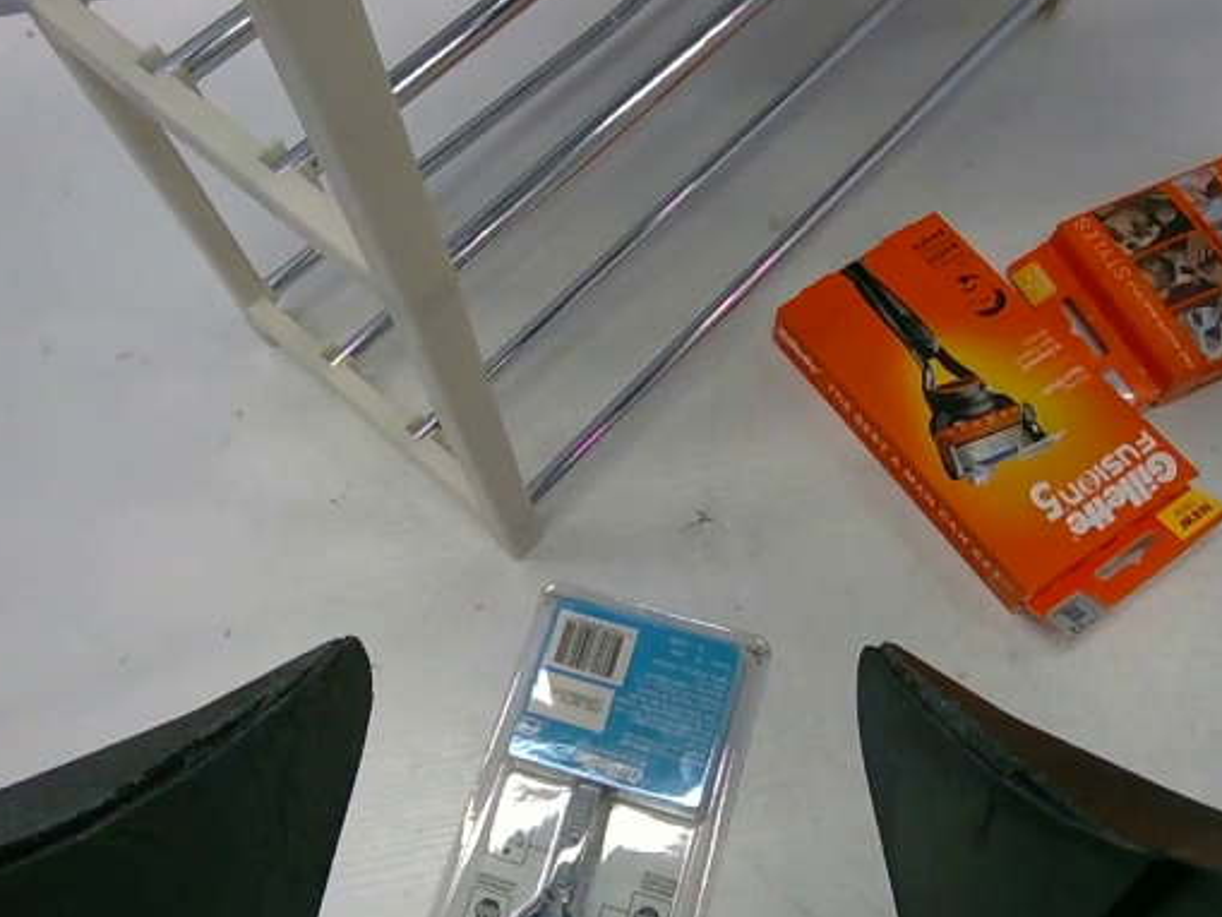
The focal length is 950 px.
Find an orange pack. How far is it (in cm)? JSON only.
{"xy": [971, 387], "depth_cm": 42.3}
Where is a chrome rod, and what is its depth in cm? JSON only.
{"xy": [570, 459], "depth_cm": 43.7}
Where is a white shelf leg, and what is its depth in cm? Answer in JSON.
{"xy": [303, 3], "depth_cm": 16.6}
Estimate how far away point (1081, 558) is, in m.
0.393
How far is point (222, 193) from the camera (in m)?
0.505
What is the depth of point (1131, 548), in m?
0.399
